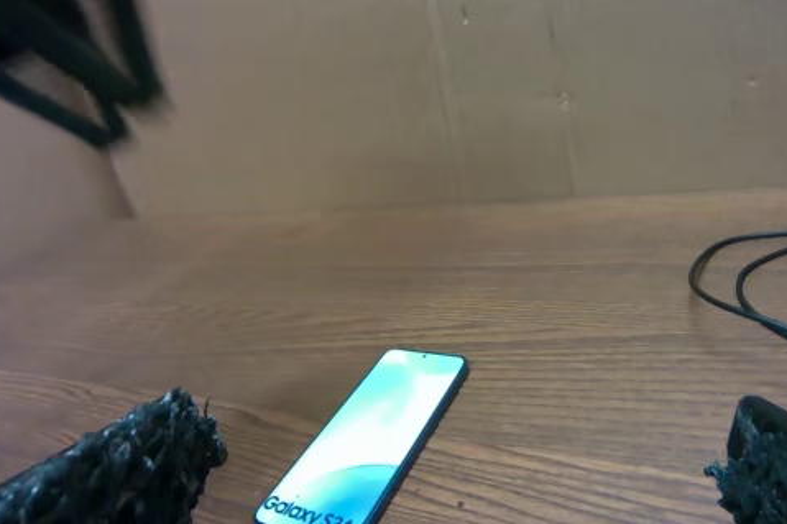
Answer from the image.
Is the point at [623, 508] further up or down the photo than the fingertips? In the photo, the point at [623, 508] appears further down.
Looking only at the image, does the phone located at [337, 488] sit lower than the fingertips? Yes.
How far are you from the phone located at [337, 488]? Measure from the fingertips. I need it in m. That's about 0.272 m.
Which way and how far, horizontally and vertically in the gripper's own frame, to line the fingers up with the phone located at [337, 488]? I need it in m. You'd move 0.083 m left and 0.207 m down.
